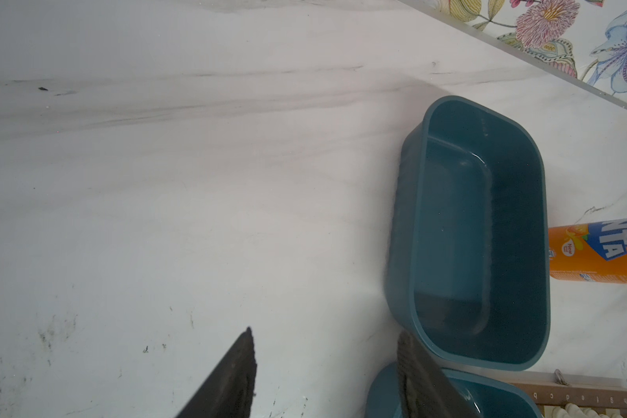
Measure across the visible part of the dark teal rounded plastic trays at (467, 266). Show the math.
Physical size ~ 24.7 cm
Endpoints: (467, 99), (467, 367)
Apparent size = 367 - 99 = 268 px
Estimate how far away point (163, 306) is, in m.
0.223
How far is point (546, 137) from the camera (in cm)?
42.3
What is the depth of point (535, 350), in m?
0.252
